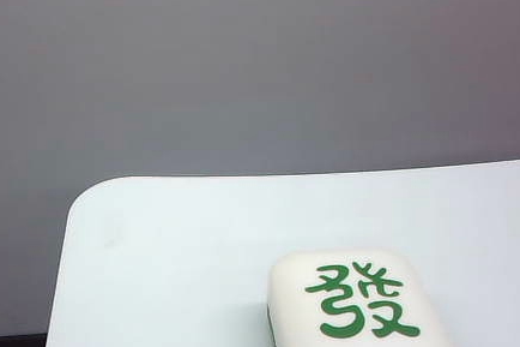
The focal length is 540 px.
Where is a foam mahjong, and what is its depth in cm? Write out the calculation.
Location: (361, 341)
Opposite edges: (274, 341), (445, 333)
Apparent size = sqrt((445 - 274)^2 + (341 - 333)^2) = 171 px
Actual size: about 8.4 cm
Distance = focal length * actual size / apparent size = 540 * 8.4 / 171 = 26.5 cm
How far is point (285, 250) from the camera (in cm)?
40.5
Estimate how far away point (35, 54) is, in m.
0.74
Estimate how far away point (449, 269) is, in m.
0.38
